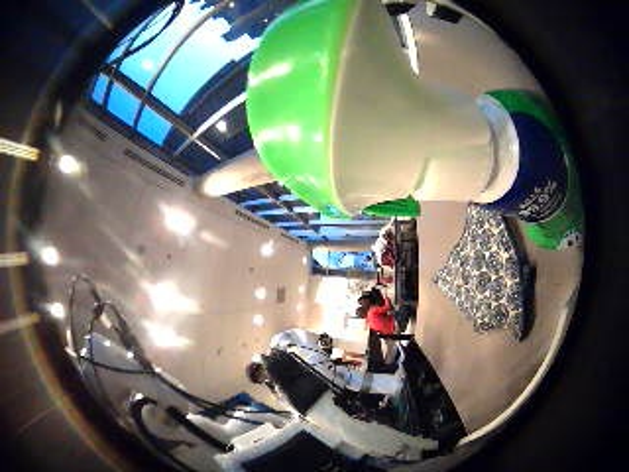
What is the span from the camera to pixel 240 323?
3479 mm

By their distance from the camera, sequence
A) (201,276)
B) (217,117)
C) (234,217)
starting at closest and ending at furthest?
(217,117) → (201,276) → (234,217)

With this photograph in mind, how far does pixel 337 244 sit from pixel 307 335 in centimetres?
590.2

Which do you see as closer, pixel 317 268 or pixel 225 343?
pixel 225 343

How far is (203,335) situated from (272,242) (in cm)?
340.1

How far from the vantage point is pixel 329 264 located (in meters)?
6.468

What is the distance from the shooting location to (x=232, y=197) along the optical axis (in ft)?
12.357

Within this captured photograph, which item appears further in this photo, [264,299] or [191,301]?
[264,299]

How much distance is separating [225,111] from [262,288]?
449.2 cm

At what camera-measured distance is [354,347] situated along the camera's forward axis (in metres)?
4.728

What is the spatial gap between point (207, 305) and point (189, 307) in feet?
1.463

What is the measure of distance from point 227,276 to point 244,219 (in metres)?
1.639

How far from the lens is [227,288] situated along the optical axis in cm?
330.6

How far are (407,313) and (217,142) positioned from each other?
4235 mm

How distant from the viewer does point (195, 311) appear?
2449mm

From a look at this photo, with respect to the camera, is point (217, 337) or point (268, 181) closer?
point (268, 181)

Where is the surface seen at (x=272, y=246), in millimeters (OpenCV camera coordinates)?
(-1376, 461, 4964)

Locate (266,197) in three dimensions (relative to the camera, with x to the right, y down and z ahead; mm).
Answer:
(-1242, -952, 3840)

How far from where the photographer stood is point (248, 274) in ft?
13.084

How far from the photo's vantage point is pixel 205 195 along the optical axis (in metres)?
2.764

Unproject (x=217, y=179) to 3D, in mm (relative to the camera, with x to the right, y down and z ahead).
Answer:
(-1646, -918, 2217)

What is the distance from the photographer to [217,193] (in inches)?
100.03

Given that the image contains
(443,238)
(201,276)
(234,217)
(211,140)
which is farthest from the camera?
(234,217)
